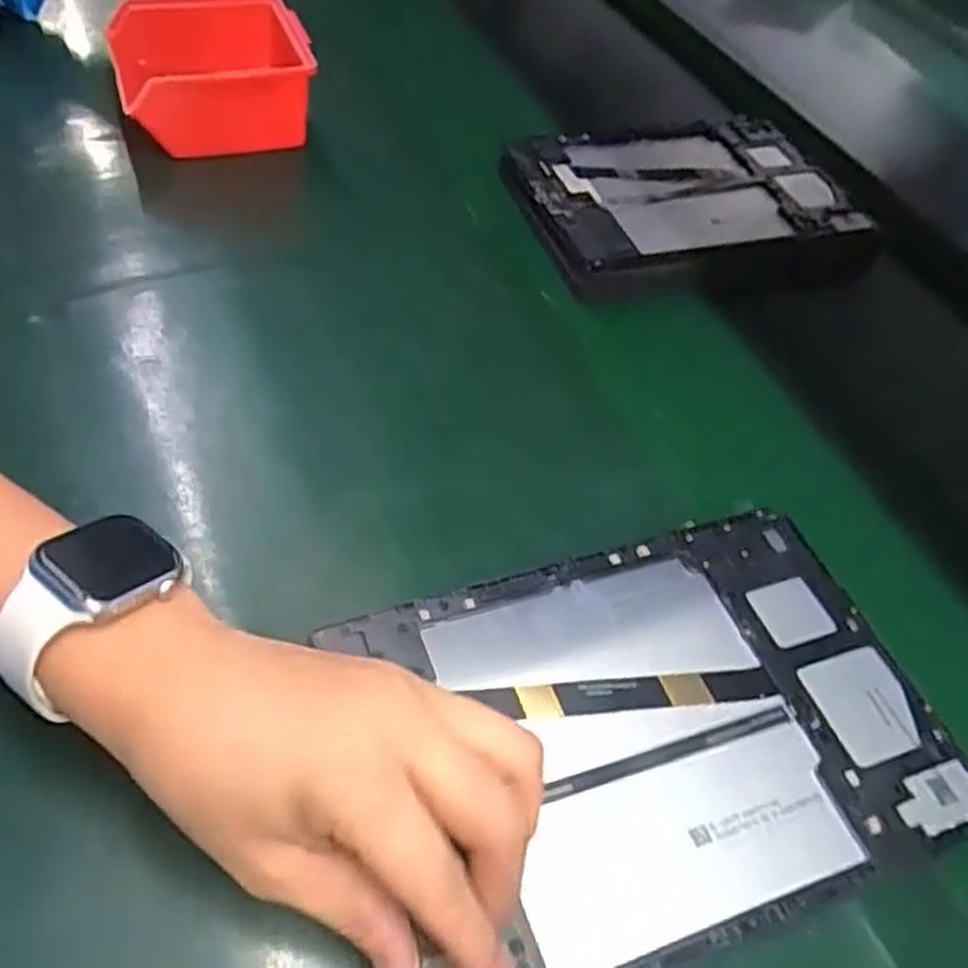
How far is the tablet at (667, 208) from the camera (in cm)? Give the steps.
Opposite edges: (530, 222), (847, 196)
Real size ≈ 23.4 cm
Size in pixels = sqrt((847 - 530)^2 + (222 - 196)^2) = 318 px
Focal length ≈ 810 px
Distance from the camera = focal length * real size / size in pixels = 810 * 23.4 / 318 = 59.6 cm
